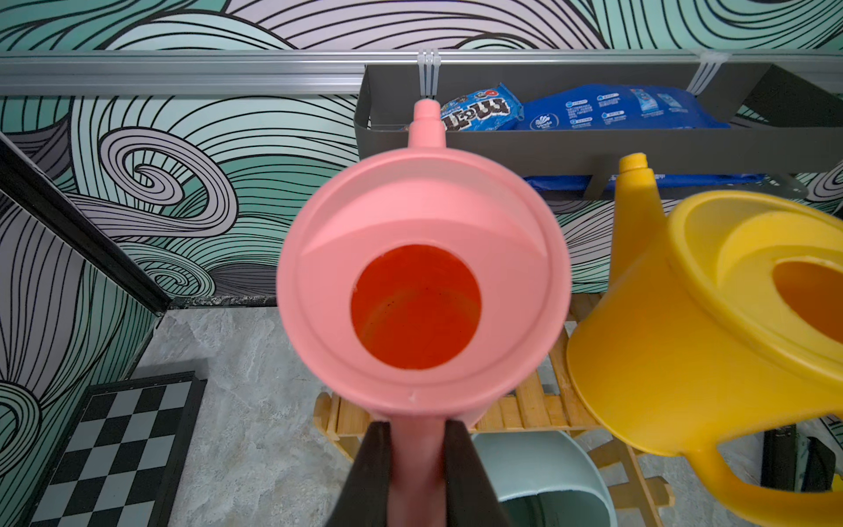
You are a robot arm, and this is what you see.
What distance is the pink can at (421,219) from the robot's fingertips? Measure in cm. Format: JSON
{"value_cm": 6.7}
